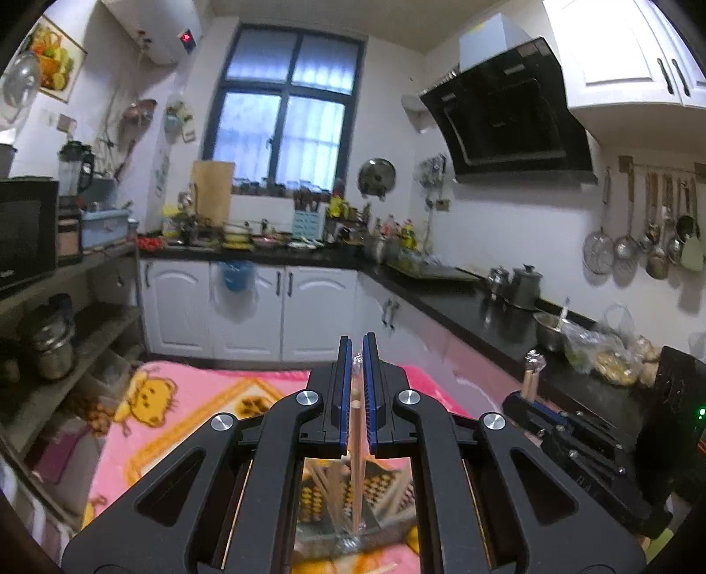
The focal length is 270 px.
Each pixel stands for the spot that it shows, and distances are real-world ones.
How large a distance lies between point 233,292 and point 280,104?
1.51 m

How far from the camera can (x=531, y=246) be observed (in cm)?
105.2

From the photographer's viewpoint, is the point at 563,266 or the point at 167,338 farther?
the point at 167,338

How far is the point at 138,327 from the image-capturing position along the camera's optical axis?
1176 mm

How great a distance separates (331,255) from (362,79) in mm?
1525

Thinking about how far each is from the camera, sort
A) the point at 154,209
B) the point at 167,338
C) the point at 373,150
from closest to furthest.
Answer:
the point at 167,338 < the point at 154,209 < the point at 373,150

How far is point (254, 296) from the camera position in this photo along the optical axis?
1402mm

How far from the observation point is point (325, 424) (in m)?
0.07

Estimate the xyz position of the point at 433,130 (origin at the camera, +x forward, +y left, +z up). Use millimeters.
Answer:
(1827, -626, 1170)

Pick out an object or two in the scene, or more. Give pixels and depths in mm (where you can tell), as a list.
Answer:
- pink bear-print blanket (198, 398): 503 mm
- clear container (327, 494)
- black L-shaped counter (463, 300): 985 mm
- bare wooden chopstick (355, 459)

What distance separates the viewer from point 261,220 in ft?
5.97

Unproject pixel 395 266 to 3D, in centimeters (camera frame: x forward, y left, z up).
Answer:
(134.9, -21.1, 7.5)

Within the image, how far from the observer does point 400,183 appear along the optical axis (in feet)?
6.71

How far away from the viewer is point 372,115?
1882 millimetres

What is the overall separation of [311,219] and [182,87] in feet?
4.83

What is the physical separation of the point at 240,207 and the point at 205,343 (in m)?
0.96

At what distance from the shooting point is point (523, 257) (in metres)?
1.10

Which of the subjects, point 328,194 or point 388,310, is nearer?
point 388,310
